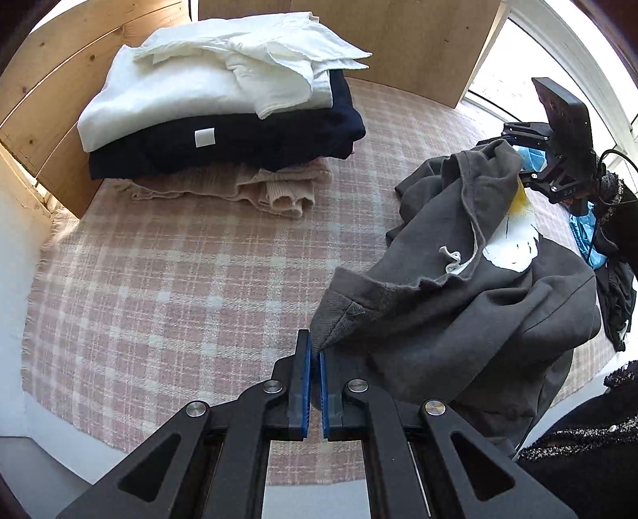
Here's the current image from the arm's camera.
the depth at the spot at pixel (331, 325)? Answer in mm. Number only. 107
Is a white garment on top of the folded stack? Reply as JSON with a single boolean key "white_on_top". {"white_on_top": true}
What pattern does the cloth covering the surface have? It has a pale pink and white plaid pattern.
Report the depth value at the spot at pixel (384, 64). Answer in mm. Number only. 361
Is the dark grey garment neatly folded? No, the dark grey garment is crumpled.
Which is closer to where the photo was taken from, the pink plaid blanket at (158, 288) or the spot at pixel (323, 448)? spot at pixel (323, 448)
